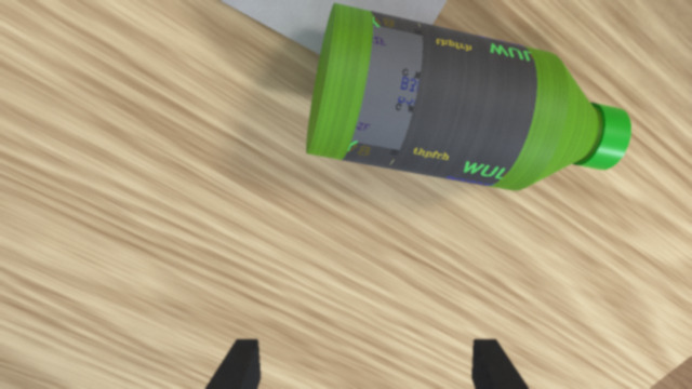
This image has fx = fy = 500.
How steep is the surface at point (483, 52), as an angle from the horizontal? 62°
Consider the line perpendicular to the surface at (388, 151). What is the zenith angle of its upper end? 30°
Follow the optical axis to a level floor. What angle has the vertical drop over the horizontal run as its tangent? 62°
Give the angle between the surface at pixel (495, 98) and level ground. 27°
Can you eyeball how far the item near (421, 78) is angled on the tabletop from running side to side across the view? 13°
